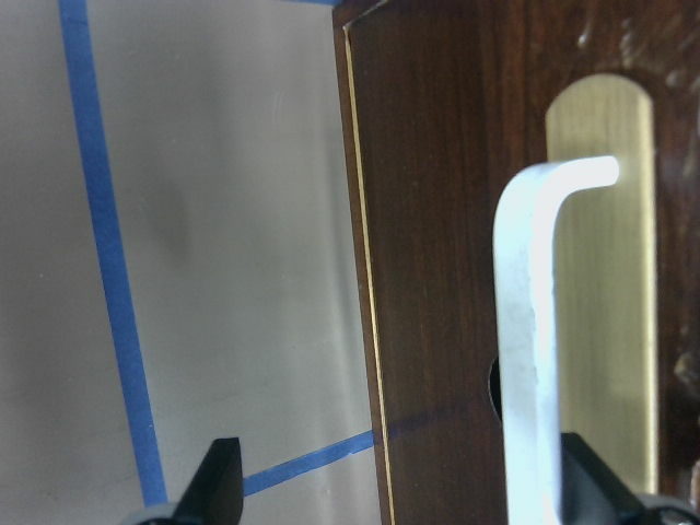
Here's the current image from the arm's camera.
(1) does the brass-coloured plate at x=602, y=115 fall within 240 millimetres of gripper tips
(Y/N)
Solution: Y
